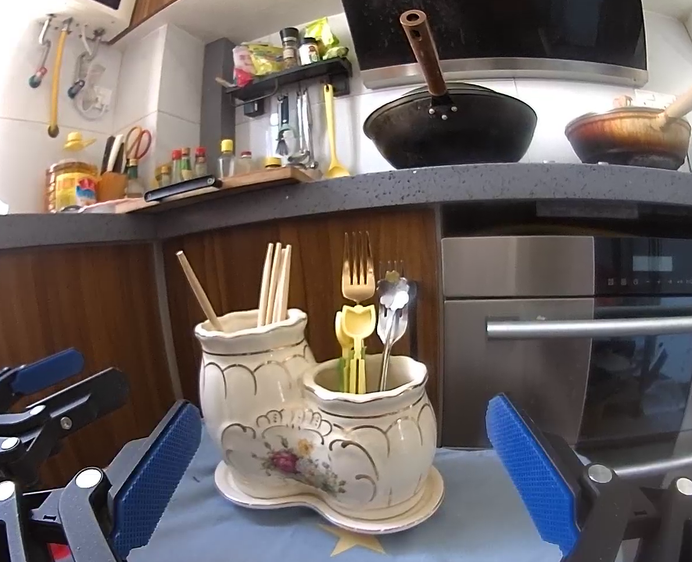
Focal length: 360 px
**Find a dark counter. Give the pixel, then the depth in meters.**
(x=462, y=184), 0.386 metres

**Locate a gold fork with one point.**
(x=357, y=271)

**At what distance from the camera does the pan at (x=629, y=135) appear, in meters?**
0.478

**Measure the straight-line distance from the spot at pixel (x=630, y=464) to the spot at pixel (x=549, y=196). (Unit: meters)**
0.389

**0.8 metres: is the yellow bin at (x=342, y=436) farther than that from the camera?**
No yellow bin visible

**what depth is the spot at pixel (x=144, y=269) at
(Unit: meters)**
0.552

**Depth comparison between the white floral two-pot ceramic holder at (x=322, y=428) and the spot at pixel (x=284, y=307): which is farther?**
spot at pixel (x=284, y=307)

